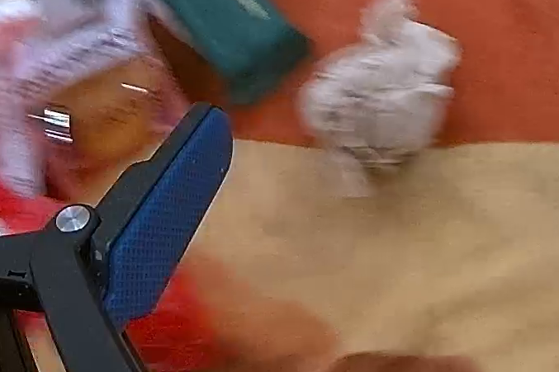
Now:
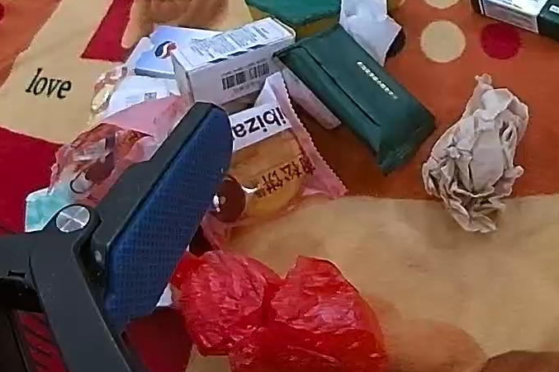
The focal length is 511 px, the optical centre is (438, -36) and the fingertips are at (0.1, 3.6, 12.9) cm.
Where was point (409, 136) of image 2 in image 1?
[268, 61]
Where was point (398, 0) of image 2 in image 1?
out of view
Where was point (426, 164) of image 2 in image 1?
[312, 107]
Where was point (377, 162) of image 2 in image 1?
[229, 93]
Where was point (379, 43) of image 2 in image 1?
out of view
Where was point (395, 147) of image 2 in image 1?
[248, 74]
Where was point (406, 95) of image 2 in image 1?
[276, 12]
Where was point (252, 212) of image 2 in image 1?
[91, 152]
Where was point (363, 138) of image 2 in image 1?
[211, 61]
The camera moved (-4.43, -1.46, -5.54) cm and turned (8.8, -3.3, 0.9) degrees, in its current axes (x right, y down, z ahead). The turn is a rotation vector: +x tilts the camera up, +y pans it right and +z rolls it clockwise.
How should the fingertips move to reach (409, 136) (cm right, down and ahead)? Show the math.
Match in image 1: (268, 61)
Lens distortion: small
With the camera's turn undone = (268, 61) rotated by (-8.8, 3.3, -0.9) degrees = (296, 145)
Parallax in x = 296 − 409 = -113 px
Pixels from centre = 296 − 438 = -142 px
Depth = (focal length × move right − pixels from centre × move ahead) / parallax = (511 × (-4.43) − (-142) × (-5.54)) / (-113) = (-2263.73 − 786.68) / (-113) = -3050.41 / (-113) = 27.0 cm
Right of the camera ≈ -1.6 cm
Down from the camera ≈ 9.5 cm
Offset = (right, down, depth) − fingertips = (-1.6, 9.5, 27.0) − (0.1, 3.6, 12.9) = (-1.7, 5.9, 14.1) cm
Between the fingers? no
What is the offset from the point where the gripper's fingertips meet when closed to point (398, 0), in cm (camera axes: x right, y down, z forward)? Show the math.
Match in image 1: out of view, so can't triangulate
Estimated depth ≈ 36.6 cm
Right of the camera = (x − centre x) × depth / focal length = (398 − 438) × 36.6 / 511 = -2.9 cm
Down from the camera = (y − centre y) × depth / focal length = (0 − (-36)) × 36.6 / 511 = 2.6 cm
Offset = (right, down, depth) − fingertips = (-2.9, 2.6, 36.6) − (0.1, 3.6, 12.9) = (-3.0, -1.0, 23.7) cm
Between the fingers? no
